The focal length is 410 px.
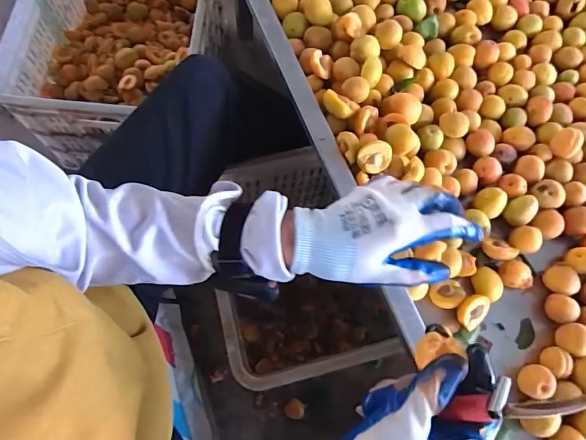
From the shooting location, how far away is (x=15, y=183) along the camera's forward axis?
0.31 m

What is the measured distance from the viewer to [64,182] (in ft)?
1.15

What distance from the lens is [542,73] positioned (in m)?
0.61

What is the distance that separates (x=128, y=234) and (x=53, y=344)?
11.7 centimetres

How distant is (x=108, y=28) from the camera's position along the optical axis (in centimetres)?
91.3

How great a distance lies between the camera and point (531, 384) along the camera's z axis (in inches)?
17.89

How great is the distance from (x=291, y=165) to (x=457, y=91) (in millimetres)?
285

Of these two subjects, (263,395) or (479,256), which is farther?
(263,395)

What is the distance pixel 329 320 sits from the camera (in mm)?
792

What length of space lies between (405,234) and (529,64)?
447 millimetres

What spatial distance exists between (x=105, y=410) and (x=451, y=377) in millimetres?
248

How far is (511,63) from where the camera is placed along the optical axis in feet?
2.04

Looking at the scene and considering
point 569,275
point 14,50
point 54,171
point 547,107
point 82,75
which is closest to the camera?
point 54,171

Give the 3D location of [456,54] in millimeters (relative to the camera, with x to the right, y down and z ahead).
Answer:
(244, -247, 608)

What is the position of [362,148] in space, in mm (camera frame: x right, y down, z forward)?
(84, -86, 489)

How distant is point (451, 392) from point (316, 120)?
0.35 metres

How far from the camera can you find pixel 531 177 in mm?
547

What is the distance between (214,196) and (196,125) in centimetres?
18.9

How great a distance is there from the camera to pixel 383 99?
0.57 meters

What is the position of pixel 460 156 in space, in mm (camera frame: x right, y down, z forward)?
(234, -88, 569)

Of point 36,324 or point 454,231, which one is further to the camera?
point 454,231

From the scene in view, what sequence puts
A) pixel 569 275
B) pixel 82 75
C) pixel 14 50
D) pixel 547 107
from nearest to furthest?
1. pixel 569 275
2. pixel 547 107
3. pixel 14 50
4. pixel 82 75
